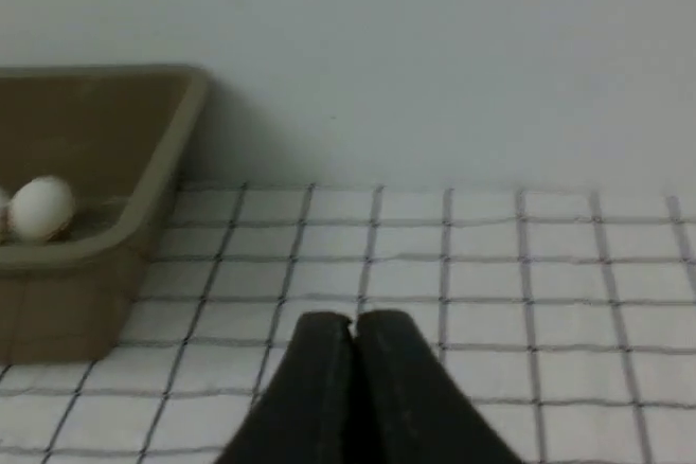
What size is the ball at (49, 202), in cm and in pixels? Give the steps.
True size ≈ 4.5 cm
Opposite edges: (12, 230), (70, 187)
Size in the image = √((70 − 12)² + (230 − 187)²) = 72 px
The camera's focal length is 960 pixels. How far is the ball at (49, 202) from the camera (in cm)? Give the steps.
Depth = focal length × true size / size in the image = 960 × 4.5 / 72 = 60.0 cm
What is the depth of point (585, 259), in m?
0.582
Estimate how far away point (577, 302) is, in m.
0.546
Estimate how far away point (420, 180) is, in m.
0.668
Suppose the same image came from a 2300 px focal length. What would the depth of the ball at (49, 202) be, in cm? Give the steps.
Depth = focal length × true size / size in the image = 2300 × 4.5 / 72 = 143.8 cm
